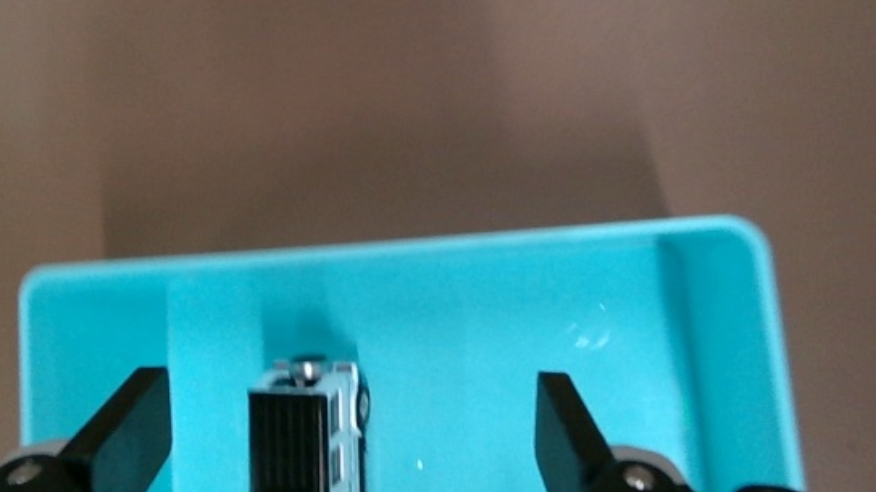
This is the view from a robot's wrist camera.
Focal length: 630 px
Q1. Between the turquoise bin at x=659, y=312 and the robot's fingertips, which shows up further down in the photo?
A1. the robot's fingertips

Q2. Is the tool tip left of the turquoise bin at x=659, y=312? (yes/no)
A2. yes

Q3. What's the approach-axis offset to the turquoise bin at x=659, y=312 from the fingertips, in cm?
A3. 11.9

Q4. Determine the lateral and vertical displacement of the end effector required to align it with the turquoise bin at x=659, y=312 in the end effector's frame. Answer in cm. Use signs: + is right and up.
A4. 13.1, -2.6

